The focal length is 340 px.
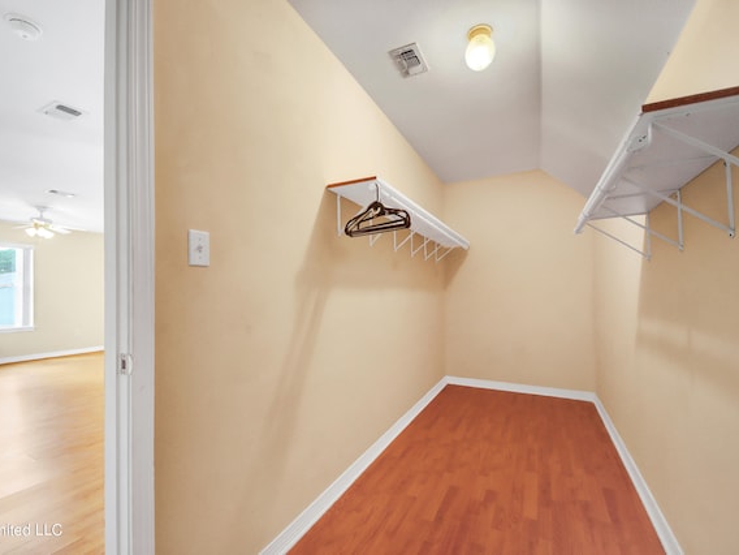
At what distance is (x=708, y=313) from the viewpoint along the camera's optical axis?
127 centimetres

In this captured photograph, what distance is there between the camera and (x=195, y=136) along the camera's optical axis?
3.76ft

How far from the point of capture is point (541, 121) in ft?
9.08

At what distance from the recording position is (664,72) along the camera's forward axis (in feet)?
5.06

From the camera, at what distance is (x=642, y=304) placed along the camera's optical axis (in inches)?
78.6

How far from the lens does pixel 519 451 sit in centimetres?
248

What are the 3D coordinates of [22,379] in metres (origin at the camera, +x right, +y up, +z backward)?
(-4.75, -1.40, -4.58)

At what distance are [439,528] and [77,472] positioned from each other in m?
2.33

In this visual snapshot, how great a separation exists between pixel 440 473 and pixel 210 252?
1952 millimetres

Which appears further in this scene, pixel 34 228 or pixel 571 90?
pixel 34 228

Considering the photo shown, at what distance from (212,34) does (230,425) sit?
1.44m

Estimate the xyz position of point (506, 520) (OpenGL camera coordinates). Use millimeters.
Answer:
(705, -1248, -1750)

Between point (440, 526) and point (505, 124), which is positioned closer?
point (440, 526)

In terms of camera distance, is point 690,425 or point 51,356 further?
point 51,356

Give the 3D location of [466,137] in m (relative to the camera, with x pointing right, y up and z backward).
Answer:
(0.87, 1.25, -3.04)

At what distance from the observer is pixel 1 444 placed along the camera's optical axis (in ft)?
8.46

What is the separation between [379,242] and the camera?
2464 millimetres

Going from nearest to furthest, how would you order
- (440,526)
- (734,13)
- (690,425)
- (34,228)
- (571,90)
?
(734,13)
(690,425)
(440,526)
(571,90)
(34,228)

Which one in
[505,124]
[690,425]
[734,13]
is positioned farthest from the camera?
[505,124]

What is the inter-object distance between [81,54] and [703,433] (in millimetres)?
3432

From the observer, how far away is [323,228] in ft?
6.08

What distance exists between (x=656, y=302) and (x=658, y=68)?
3.66 feet

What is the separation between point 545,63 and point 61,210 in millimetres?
6598
